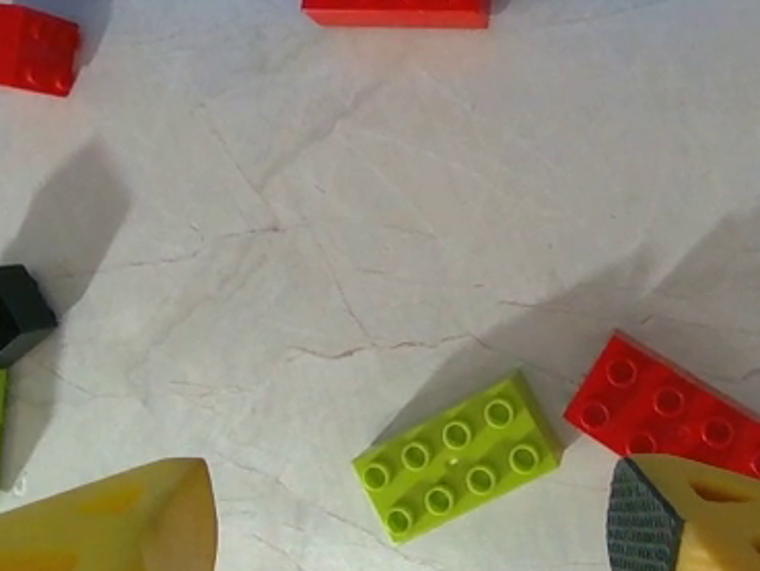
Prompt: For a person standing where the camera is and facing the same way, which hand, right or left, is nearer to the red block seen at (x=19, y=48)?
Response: left

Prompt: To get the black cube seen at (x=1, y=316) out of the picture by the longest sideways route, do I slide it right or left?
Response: right

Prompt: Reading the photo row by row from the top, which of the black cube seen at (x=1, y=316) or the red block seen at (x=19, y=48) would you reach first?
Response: the red block

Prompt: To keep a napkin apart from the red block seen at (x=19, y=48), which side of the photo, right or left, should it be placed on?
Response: right

